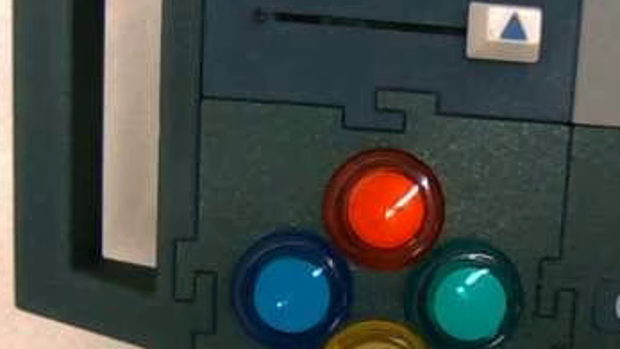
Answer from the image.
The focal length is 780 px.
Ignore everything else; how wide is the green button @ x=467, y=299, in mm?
21

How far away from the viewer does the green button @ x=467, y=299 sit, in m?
0.206

